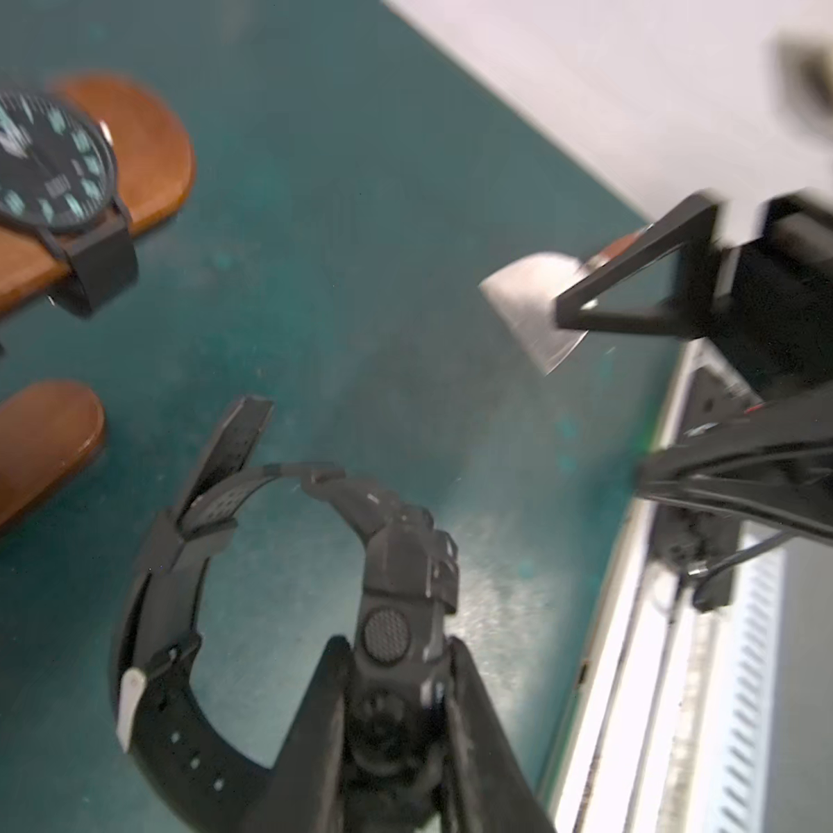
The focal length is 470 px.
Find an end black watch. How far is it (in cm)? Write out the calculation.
Location: (32, 160)
Edge pixels: (0, 223), (105, 132)
Apparent span = √((105 - 0)² + (223 - 132)²) = 139 px
Real span ≈ 3.9 cm
Distance = focal length × real span / apparent span = 470 × 3.9 / 139 = 13.2 cm
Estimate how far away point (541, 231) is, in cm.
45.0
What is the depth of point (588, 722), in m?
0.28
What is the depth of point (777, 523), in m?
0.14
